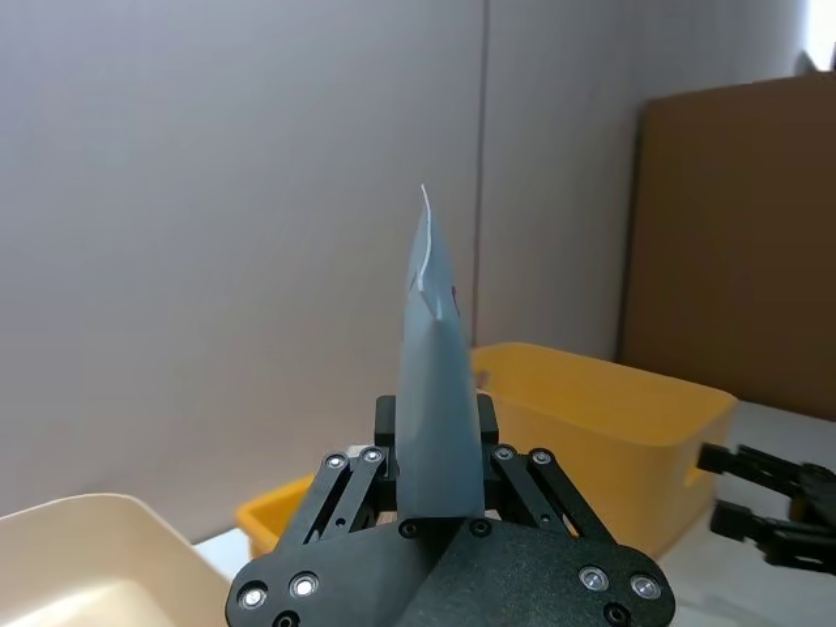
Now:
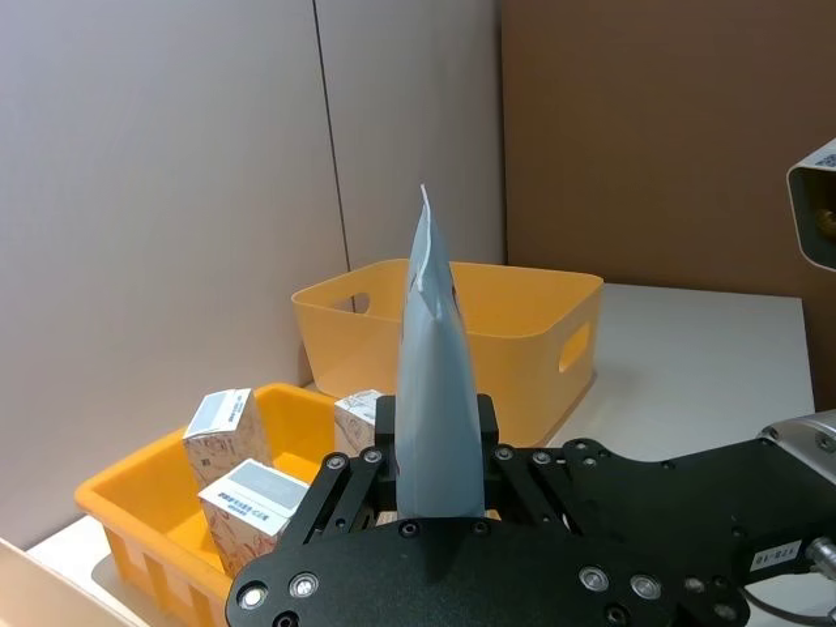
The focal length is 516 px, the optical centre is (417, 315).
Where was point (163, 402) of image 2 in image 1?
[301, 443]
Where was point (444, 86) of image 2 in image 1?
[584, 188]
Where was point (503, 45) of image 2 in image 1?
[644, 154]
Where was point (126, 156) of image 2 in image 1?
[317, 228]
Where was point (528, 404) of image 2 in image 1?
[648, 513]
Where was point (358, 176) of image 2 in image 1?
[495, 263]
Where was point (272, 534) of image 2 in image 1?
hidden
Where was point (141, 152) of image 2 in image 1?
[329, 226]
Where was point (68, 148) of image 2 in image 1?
[279, 218]
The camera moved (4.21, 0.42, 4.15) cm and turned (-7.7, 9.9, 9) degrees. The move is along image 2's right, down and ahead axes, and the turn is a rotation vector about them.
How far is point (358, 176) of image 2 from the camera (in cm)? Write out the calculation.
Match in image 1: (495, 263)
Lens distortion: small
Without the rotation = (495, 263) rotated by (7.7, -9.9, -9) degrees = (392, 188)
Parallax in x = 392 − 358 = 34 px
Pixels from centre = 392 − 417 = -25 px
Depth = (focal length × move right − pixels from centre × move ahead) / parallax = (516 × 4.21 − (-25) × 4.15) / 34 = (2172.36 − (-103.75)) / 34 = 2276.11 / 34 = 66.9 cm
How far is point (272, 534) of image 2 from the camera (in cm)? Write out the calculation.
Match in image 1: hidden, so can't triangulate
Depth ≈ 24.0 cm
